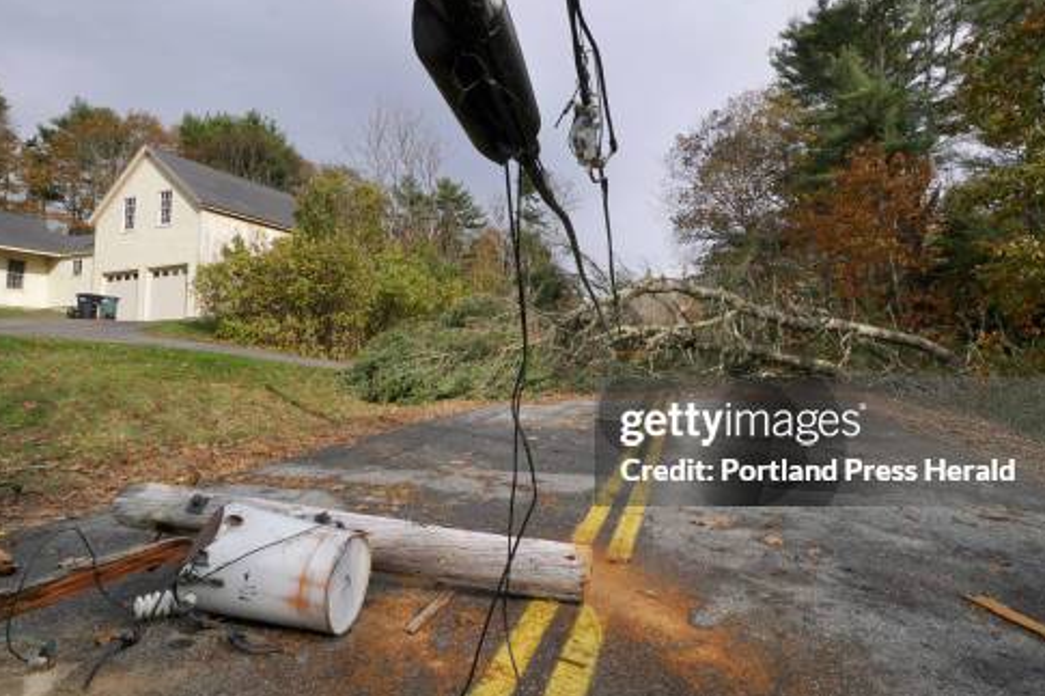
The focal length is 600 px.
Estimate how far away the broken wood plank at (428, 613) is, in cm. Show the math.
Edges: (406, 632), (450, 591)
Physical span ≈ 27.4 cm
Span in the image = √((450 − 406)² + (632 − 591)²) = 60 px
Depth = focal length × physical span / span in the image = 600 × 27.4 / 60 = 274.0 cm
